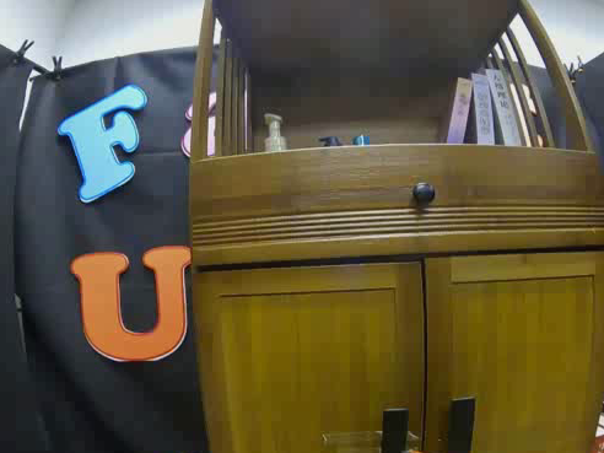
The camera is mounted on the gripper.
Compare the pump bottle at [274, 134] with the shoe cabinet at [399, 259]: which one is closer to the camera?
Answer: The shoe cabinet
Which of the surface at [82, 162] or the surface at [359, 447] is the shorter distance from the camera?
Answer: The surface at [359, 447]
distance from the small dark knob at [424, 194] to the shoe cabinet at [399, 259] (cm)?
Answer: 8.7 centimeters
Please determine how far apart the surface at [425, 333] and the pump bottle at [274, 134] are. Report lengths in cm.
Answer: 54.9 centimeters
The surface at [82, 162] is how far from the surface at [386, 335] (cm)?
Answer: 88.7 centimeters
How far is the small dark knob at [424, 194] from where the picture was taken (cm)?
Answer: 42.1 centimeters
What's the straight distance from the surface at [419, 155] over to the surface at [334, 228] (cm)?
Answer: 14.5 centimeters
